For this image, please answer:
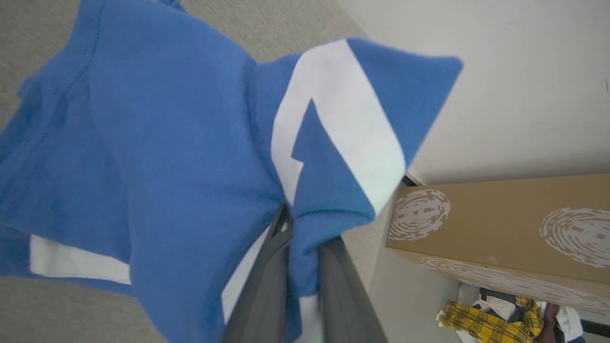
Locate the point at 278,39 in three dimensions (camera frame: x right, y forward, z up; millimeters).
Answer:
(-26, 250, 140)

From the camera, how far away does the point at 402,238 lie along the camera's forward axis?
0.78 meters

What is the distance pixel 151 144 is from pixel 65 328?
0.495ft

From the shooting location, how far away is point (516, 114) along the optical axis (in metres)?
0.51

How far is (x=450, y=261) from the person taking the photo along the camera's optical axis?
0.67 metres

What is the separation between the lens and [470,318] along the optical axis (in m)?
0.87

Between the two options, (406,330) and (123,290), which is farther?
(406,330)

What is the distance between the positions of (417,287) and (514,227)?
48.4 cm

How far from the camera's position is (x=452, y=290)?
104.6cm

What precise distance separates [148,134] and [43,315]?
0.15 meters

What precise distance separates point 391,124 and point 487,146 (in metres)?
0.74

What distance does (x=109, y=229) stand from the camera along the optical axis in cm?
12.4

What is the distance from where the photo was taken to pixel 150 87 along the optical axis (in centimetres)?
11.6

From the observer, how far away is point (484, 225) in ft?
2.02

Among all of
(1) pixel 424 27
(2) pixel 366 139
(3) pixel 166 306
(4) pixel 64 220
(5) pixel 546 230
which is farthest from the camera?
(5) pixel 546 230

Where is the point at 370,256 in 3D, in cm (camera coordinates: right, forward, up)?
(8.7, 30.5, -11.2)

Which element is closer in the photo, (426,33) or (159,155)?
(159,155)

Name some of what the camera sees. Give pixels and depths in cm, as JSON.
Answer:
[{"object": "cardboard box", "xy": [500, 224], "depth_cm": 59.0}]
